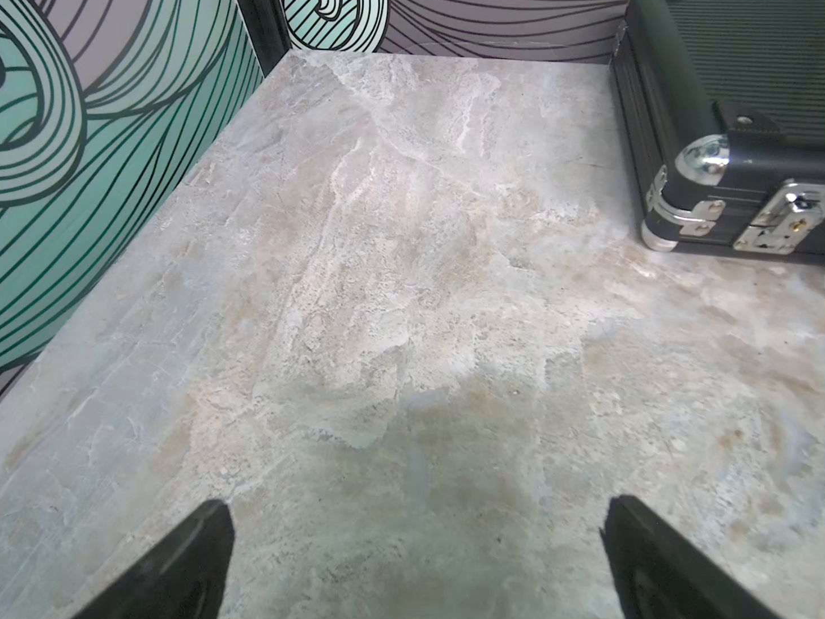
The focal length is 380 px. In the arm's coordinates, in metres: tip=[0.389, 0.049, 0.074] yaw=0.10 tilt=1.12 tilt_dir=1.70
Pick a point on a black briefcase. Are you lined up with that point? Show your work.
Black briefcase: at (793, 89)
Going straight down, the gripper lands at: (430, 546)
Offset right in the image: about 0.192 m
Offset up in the image: about 0.176 m
Image right, in the arm's axes = (cos(yaw), sin(yaw)) = (cos(0.10), sin(0.10)) = (0.995, 0.100)
Image up, in the arm's axes = (-sin(yaw), cos(yaw)) = (-0.100, 0.995)
Move = offset right * image right + offset up * image up = 0.192 * (0.995, 0.100) + 0.176 * (-0.100, 0.995) = (0.173, 0.194) m
New position = tip + move = (0.389, 0.049) + (0.173, 0.194) = (0.562, 0.243) m
Length of the move = sqrt(0.173^2 + 0.194^2) = 0.260 m
Lined up (within 0.02 m)? 0.260 >= 0.02, so no
